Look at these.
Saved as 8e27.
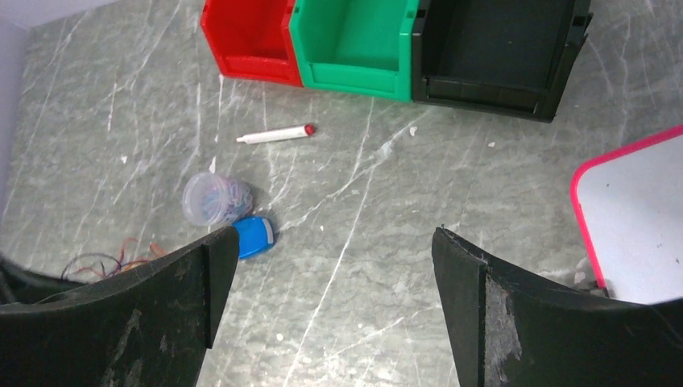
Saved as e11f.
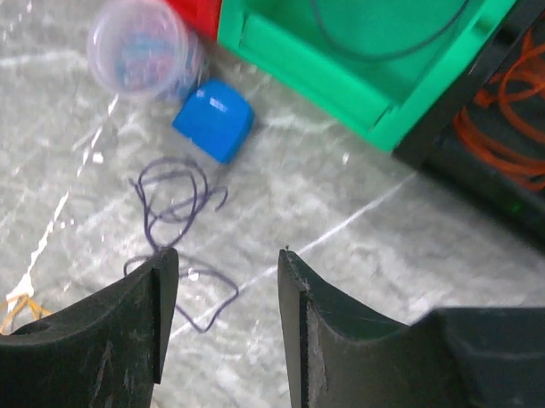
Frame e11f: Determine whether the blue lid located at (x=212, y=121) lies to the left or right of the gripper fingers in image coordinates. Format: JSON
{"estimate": "left"}

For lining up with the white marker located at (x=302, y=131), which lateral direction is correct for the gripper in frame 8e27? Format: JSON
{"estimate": "left"}

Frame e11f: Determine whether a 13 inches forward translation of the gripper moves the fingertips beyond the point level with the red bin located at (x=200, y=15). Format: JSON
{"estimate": true}

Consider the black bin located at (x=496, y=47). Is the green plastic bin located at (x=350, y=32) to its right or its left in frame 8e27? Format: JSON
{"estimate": "left"}

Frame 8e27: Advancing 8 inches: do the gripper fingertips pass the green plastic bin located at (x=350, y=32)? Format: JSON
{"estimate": false}

